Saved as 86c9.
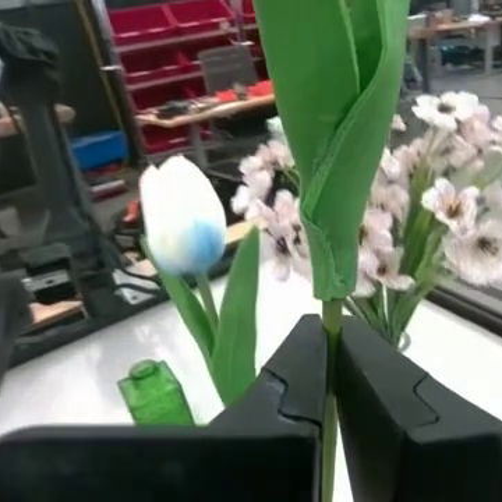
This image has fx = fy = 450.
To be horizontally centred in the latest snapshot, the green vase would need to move right.
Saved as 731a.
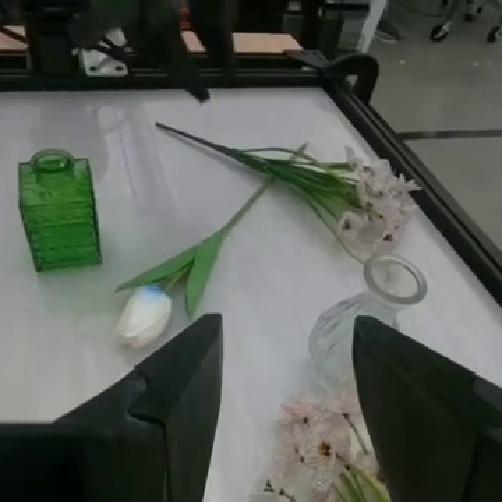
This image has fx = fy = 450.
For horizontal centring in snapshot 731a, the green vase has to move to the right.
